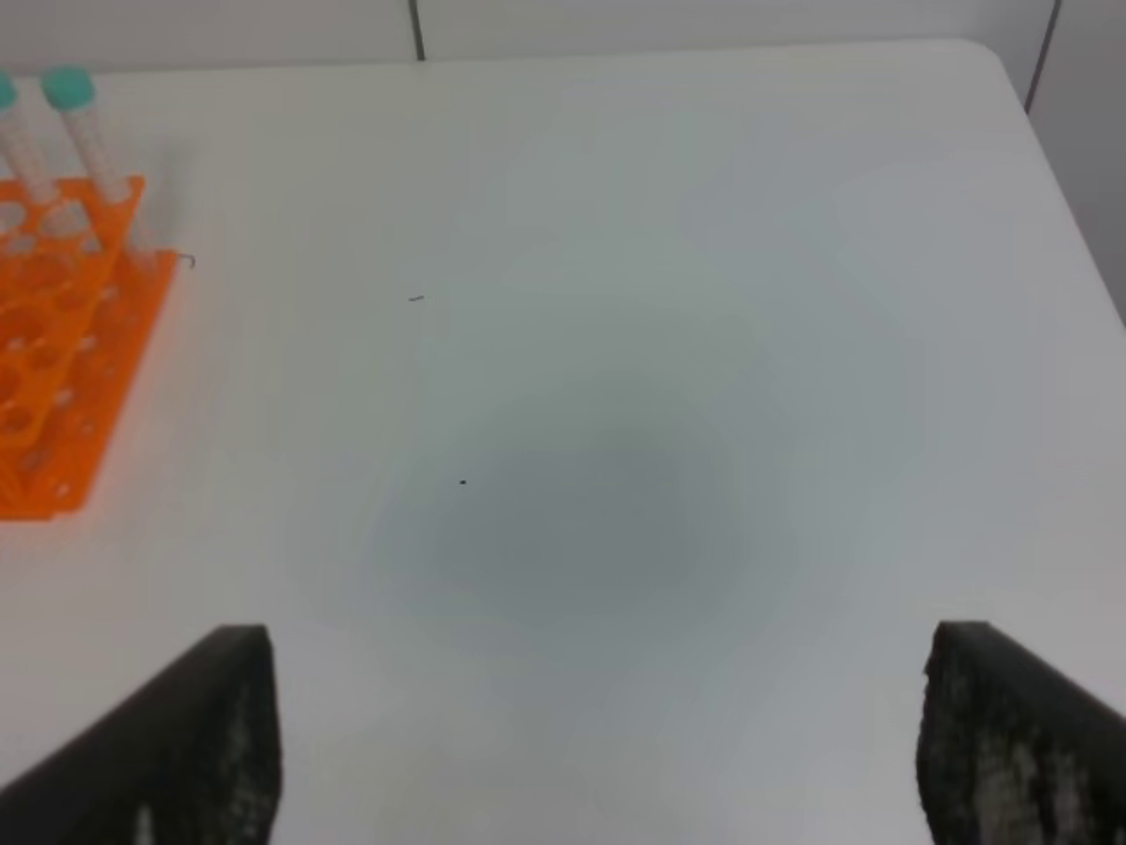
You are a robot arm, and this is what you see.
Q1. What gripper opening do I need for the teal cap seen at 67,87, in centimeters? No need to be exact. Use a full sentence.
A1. In reality, the teal cap seen at 67,87 is 2cm wide.

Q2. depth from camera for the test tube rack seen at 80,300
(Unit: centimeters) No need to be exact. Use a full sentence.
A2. Seen from the camera, the test tube rack seen at 80,300 lies at a depth of 48cm.

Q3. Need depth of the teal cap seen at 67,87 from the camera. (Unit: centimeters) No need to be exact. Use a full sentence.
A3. The teal cap seen at 67,87 has a depth from the camera of 48cm.

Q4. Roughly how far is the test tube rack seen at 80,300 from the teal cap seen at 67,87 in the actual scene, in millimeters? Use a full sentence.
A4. The test tube rack seen at 80,300 and the teal cap seen at 67,87 are 95mm apart.

